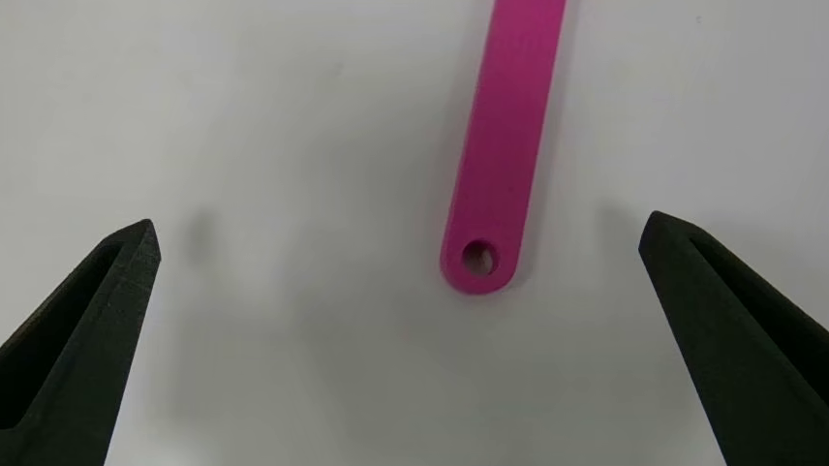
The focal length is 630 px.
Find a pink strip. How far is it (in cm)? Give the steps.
Location: (486, 220)
Edge pixels: (477, 91), (546, 104)
Apparent span = √((546 − 477)² + (104 − 91)²) = 70 px
Actual span ≈ 1.8 cm
Depth = focal length × actual span ÷ apparent span = 630 × 1.8 ÷ 70 = 16.2 cm
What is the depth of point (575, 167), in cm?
16.2
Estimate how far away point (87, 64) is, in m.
0.166
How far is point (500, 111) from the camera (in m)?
0.156
